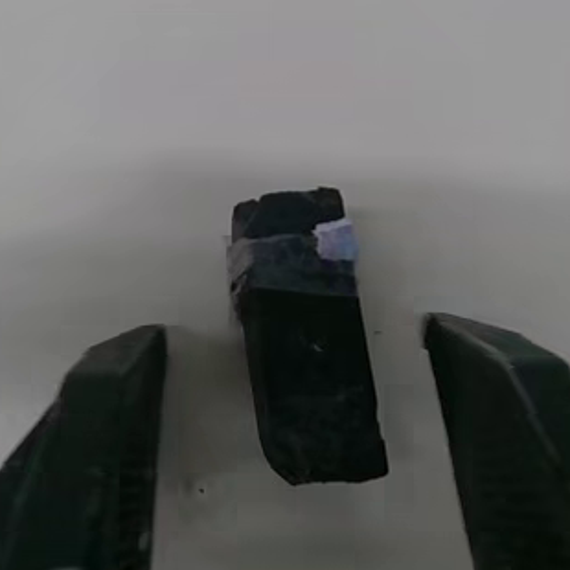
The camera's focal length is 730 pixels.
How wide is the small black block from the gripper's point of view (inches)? 0.6 in
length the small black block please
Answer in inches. 1.5 in
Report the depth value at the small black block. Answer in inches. 3.7 in
